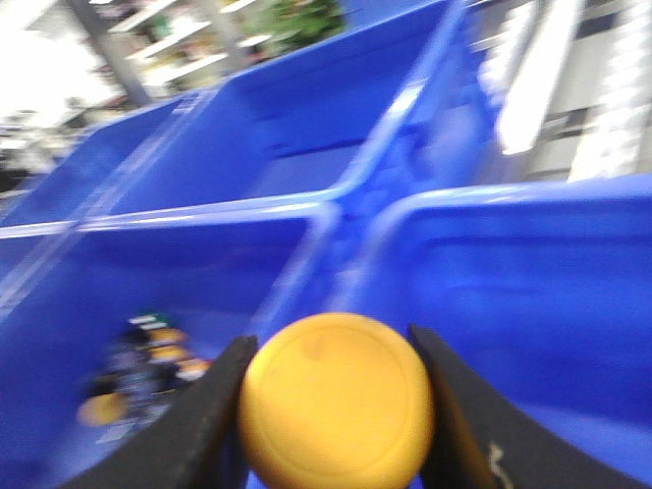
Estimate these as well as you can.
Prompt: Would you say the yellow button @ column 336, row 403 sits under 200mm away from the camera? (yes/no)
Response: yes

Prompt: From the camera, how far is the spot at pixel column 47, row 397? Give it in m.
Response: 0.591m or so.

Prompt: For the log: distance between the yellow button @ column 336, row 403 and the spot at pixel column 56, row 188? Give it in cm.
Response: Just about 107.7cm.

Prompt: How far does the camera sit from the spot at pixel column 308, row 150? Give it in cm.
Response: 81.8cm from the camera.

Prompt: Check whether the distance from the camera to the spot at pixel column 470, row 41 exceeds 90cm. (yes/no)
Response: no

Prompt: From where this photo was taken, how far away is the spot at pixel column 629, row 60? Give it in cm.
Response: The camera is 60.4cm from the spot at pixel column 629, row 60.

